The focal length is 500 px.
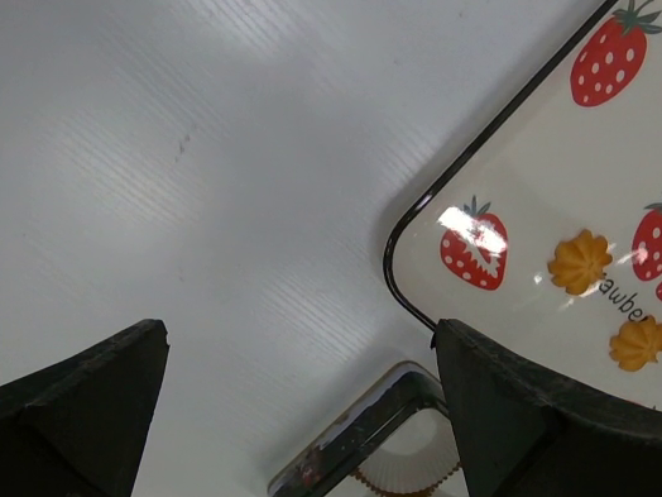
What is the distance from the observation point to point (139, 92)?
0.29 m

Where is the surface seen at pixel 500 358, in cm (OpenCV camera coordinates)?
(3.7, 2.4, 10.6)

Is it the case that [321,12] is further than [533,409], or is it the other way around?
[321,12]

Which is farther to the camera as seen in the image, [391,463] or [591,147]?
[391,463]

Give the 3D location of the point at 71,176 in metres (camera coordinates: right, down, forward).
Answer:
(-0.158, -0.044, 0.298)

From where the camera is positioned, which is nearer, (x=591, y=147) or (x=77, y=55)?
(x=77, y=55)

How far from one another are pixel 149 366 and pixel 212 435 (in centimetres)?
27.1

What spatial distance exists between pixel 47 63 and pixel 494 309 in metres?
0.32

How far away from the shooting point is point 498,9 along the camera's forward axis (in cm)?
28.9

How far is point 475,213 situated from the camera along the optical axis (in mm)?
329

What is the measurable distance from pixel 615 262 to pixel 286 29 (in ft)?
0.89

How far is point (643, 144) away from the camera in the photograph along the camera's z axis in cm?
32.4

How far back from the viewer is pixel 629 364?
1.253ft

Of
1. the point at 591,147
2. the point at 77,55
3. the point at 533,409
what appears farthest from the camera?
the point at 591,147

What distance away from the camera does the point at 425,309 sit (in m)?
0.35

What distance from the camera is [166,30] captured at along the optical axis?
0.28 m

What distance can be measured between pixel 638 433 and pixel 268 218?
0.27 metres

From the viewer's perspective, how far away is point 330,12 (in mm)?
282

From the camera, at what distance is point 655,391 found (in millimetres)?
394

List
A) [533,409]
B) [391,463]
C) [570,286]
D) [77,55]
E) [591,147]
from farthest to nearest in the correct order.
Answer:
[391,463], [570,286], [591,147], [77,55], [533,409]

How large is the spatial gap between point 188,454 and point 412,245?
238mm

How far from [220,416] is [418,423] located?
152 millimetres

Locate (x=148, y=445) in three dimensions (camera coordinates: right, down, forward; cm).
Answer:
(-14.2, 15.3, 37.2)
